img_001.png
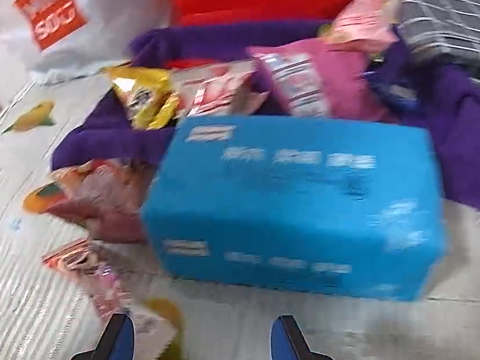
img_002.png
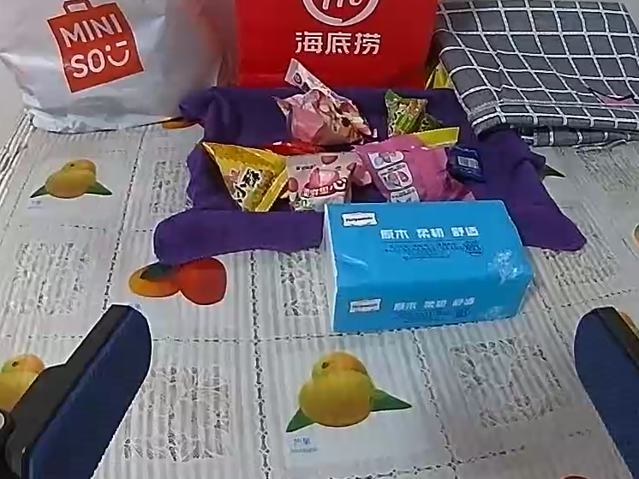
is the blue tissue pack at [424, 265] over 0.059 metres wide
Yes

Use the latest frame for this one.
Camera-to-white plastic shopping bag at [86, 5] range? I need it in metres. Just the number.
0.461

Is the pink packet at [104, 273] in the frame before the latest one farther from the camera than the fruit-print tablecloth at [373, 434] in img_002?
No

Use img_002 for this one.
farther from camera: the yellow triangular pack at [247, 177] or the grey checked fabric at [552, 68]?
grey checked fabric

